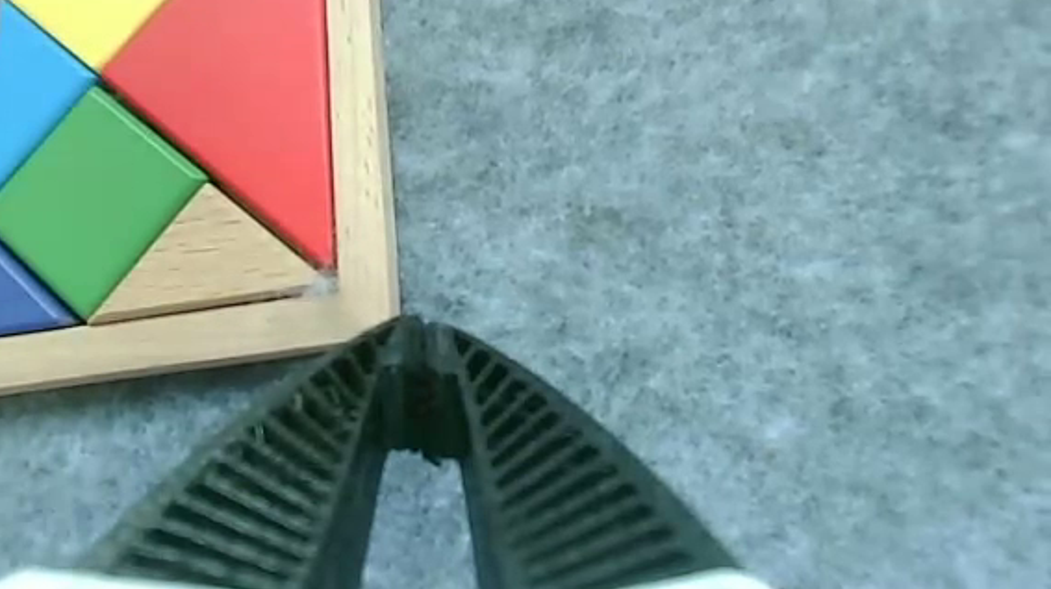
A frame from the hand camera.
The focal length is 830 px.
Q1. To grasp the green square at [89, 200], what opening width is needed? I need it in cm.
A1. 3.4 centimetres

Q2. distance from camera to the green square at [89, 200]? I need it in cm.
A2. 16.0 centimetres

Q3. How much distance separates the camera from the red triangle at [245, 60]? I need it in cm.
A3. 16.3 centimetres

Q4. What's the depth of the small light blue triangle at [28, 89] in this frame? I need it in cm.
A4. 17.0 centimetres

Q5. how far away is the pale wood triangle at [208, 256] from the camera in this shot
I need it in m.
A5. 0.152 metres

